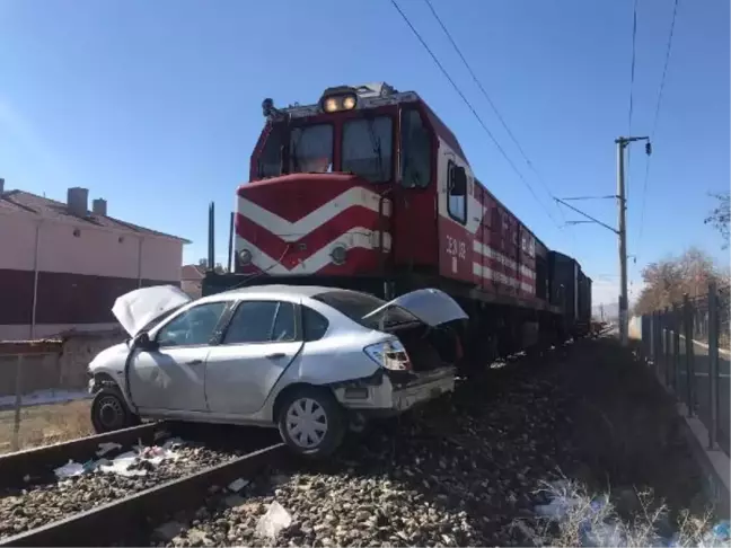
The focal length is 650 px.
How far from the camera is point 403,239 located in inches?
343

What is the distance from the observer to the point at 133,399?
6.83 metres

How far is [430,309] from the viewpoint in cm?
617

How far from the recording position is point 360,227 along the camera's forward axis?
803 centimetres

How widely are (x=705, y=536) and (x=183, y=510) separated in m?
3.96

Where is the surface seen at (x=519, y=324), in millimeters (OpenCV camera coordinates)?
(3922, 1279, 16547)

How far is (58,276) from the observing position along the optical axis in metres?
26.3

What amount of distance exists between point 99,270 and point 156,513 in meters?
26.5

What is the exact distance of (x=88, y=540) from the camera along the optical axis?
3.99m

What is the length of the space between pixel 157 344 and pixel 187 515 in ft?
8.54

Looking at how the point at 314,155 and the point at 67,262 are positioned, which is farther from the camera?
the point at 67,262

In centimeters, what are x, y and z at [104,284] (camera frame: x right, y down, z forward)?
(-1160, 48, 2886)

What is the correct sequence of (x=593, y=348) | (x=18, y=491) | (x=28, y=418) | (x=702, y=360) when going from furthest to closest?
(x=593, y=348) > (x=28, y=418) > (x=702, y=360) > (x=18, y=491)

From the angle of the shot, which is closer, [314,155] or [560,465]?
[560,465]

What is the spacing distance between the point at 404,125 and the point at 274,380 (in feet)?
14.1

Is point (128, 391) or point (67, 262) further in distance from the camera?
point (67, 262)

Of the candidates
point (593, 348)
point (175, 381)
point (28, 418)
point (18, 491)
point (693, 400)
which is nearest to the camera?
point (18, 491)

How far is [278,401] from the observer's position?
5.98 meters

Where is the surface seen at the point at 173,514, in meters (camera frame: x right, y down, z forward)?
(-1.35, 1.69, 4.57)

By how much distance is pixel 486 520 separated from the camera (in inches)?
192

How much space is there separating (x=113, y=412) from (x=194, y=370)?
4.87 ft

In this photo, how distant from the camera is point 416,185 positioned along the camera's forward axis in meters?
8.72

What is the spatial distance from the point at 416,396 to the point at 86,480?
9.71 ft
